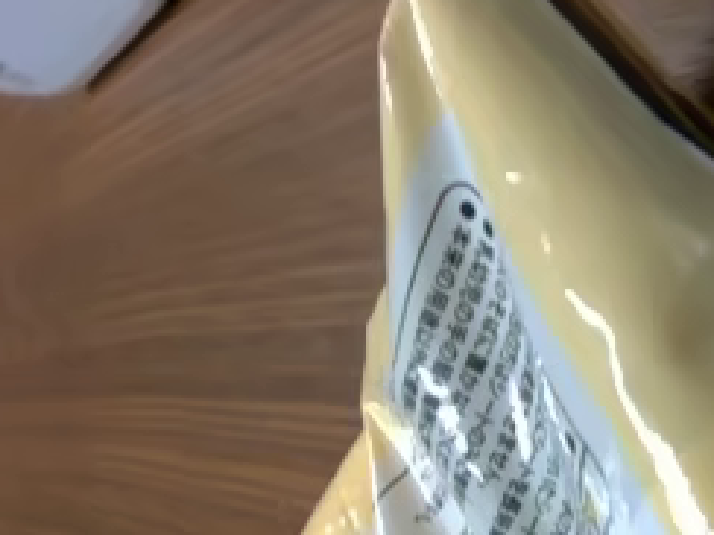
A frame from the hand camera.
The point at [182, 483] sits 217mm from the camera.
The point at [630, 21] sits 101mm from the camera.
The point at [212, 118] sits 194mm from the camera.
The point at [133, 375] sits 241mm from the camera.
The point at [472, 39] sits 85mm from the camera.
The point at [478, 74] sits 85mm from the camera.
